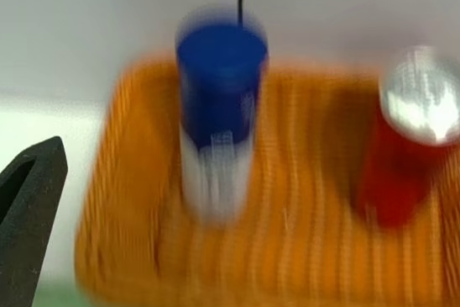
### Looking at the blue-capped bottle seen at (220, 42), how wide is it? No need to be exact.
0.04 metres.

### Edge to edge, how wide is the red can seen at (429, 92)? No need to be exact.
0.05 metres.

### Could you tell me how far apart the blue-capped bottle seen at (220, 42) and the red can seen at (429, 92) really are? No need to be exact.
0.12 metres.

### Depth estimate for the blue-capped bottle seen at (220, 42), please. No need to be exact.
0.29 metres.

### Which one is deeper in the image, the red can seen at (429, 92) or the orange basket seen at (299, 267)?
The orange basket.

